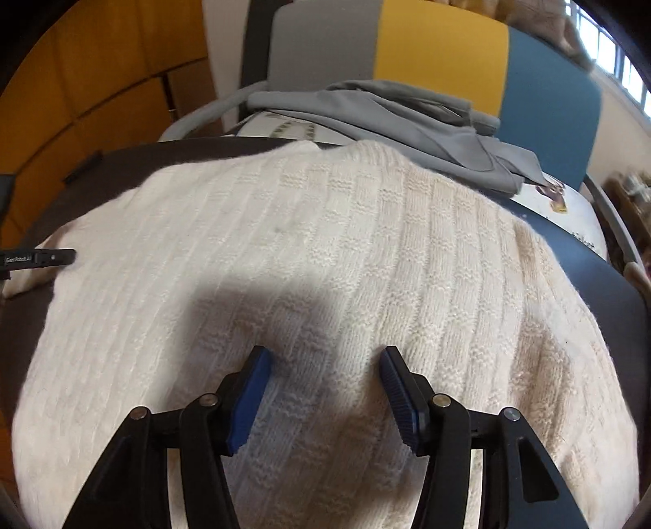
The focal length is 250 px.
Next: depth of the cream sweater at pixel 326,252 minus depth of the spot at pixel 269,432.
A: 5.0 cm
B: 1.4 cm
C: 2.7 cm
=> A
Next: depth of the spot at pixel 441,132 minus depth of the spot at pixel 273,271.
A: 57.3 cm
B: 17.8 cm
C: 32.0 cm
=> C
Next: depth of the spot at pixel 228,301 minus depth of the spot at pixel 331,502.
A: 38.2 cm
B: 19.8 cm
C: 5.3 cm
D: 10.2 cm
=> C
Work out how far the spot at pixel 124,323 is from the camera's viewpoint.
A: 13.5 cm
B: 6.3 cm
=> A
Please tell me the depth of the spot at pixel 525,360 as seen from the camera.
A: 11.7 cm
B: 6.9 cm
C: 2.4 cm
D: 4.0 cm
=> A
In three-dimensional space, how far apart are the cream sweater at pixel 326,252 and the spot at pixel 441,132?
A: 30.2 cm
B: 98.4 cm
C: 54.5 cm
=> C
